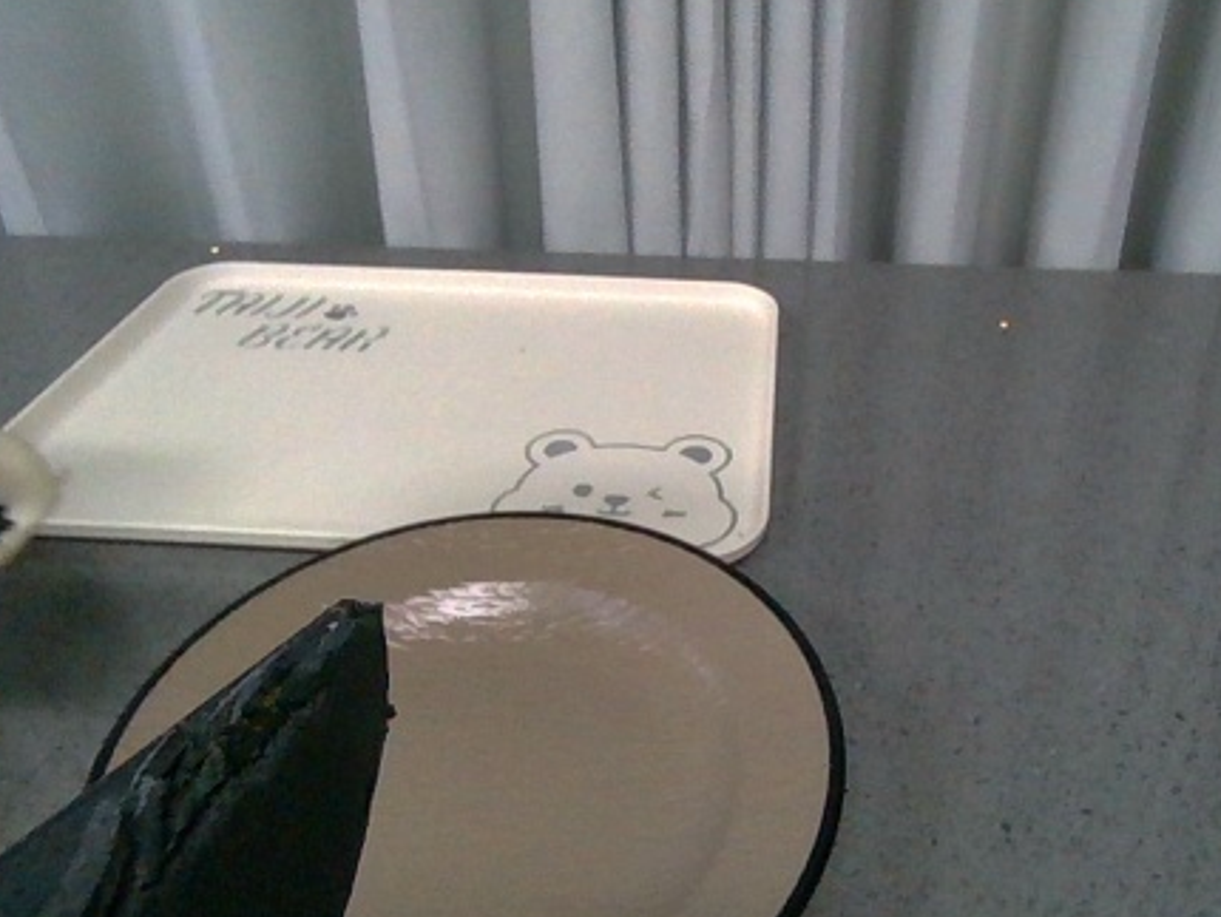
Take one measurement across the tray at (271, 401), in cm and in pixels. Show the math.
True size: about 37.2 cm
Edge pixels: (42, 395), (771, 425)
Apparent size = sqrt((771 - 42)^2 + (425 - 395)^2) = 730 px
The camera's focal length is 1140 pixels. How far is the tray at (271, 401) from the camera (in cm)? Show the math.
Distance from the camera = focal length * true size / apparent size = 1140 * 37.2 / 730 = 58.1 cm
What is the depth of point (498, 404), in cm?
58.8
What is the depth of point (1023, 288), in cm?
73.2
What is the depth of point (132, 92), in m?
0.748
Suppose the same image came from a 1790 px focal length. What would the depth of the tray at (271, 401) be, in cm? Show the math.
Distance from the camera = focal length * true size / apparent size = 1790 * 37.2 / 730 = 91.2 cm
